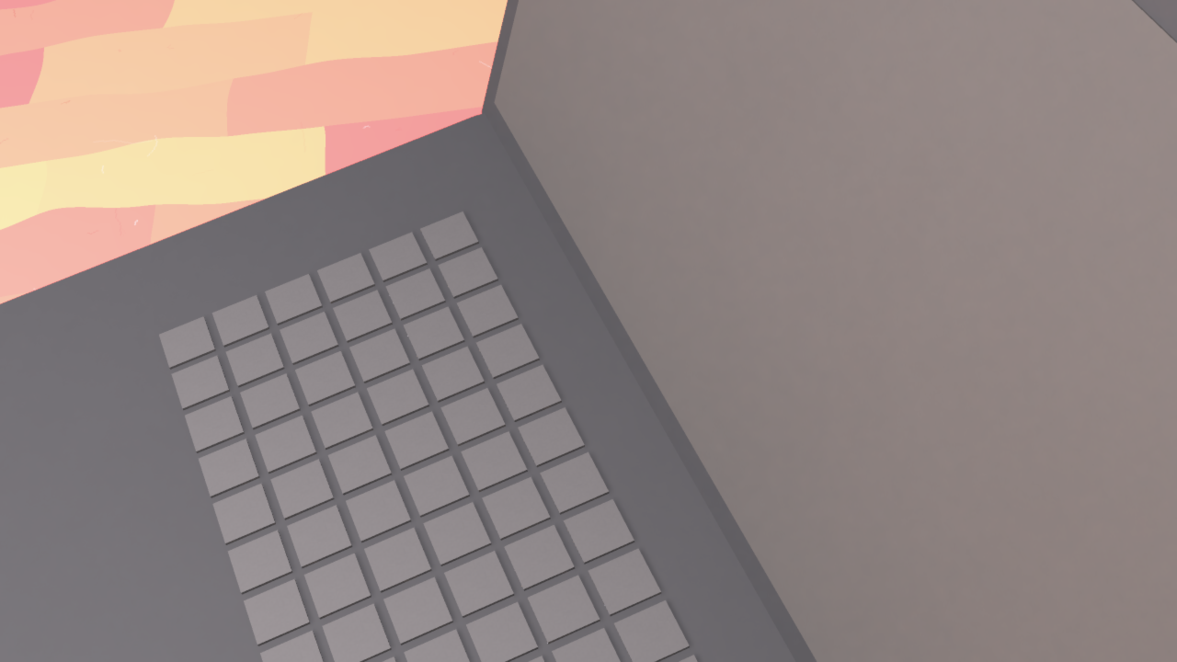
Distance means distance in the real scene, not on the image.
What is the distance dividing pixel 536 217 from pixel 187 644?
0.606 ft

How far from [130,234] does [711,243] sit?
0.814ft

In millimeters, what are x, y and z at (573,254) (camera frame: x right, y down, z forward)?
(-5, -25, 542)

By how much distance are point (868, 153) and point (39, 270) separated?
33.9cm

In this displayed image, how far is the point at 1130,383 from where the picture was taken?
0.320 meters

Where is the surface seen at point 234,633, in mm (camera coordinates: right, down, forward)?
(-103, 88, 475)

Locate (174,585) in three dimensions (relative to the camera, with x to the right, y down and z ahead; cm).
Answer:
(-12.4, 7.6, 48.8)

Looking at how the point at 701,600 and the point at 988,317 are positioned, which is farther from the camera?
the point at 701,600

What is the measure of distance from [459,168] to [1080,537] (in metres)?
0.302

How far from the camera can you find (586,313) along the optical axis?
531 millimetres

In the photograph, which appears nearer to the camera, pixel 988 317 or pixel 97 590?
pixel 988 317

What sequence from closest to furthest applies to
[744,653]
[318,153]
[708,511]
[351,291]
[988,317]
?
1. [988,317]
2. [744,653]
3. [708,511]
4. [351,291]
5. [318,153]

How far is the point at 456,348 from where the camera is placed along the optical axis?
1.736 ft

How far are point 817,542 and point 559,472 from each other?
0.095m

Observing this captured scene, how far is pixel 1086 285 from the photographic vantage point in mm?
328

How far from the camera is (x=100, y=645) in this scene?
0.479 m

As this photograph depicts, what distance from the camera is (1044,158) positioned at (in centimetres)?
33.5

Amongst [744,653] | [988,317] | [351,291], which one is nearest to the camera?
[988,317]

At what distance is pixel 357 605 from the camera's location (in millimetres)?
475

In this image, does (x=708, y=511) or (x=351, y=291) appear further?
(x=351, y=291)

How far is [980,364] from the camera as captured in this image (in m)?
0.360

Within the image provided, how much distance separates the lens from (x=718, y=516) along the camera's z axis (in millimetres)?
473

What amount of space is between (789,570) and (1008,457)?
0.100 m
